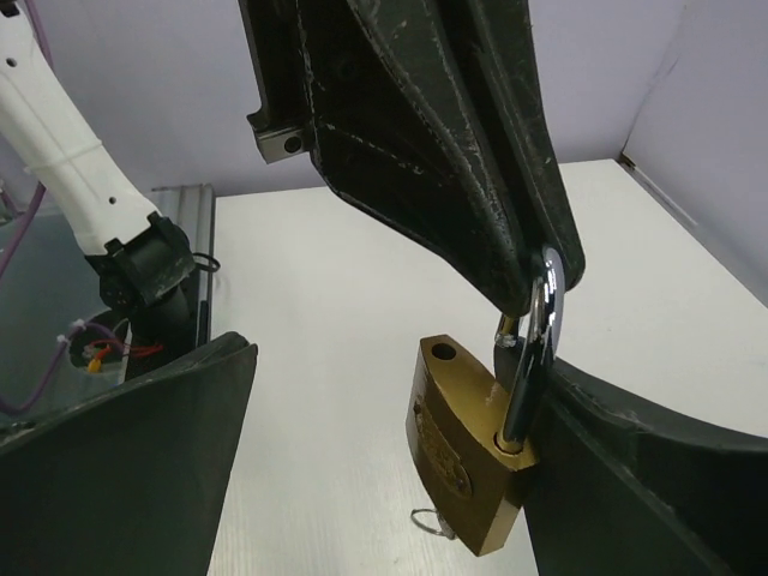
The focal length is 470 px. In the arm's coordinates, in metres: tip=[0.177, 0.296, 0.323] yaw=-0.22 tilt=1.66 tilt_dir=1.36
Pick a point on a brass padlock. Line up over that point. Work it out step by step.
Brass padlock: pixel (475, 483)
Where the gripper would land: below the picture
Gap right in the picture ~ 0.027 m
Gap up in the picture ~ -0.043 m, ignoring height (the point only appears above the landing spot because of the viewpoint)
Picture right, in the arm's axes = (cos(yaw), sin(yaw)) = (cos(-0.22), sin(-0.22)) = (0.976, -0.218)
Picture up, in the arm's axes = (-sin(yaw), cos(yaw)) = (0.218, 0.976)
Move = gap right * picture right + gap up * picture up = 0.027 * (0.976, -0.218) + (-0.043) * (0.218, 0.976) = (0.017, -0.048) m
Target = tip + move = (0.177, 0.296) + (0.017, -0.048) = (0.194, 0.248) m
Distance to move = sqrt(0.017**2 + (-0.048)**2) = 0.051 m
Lined up already (within 0.02 m)? 0.051 >= 0.02, so no
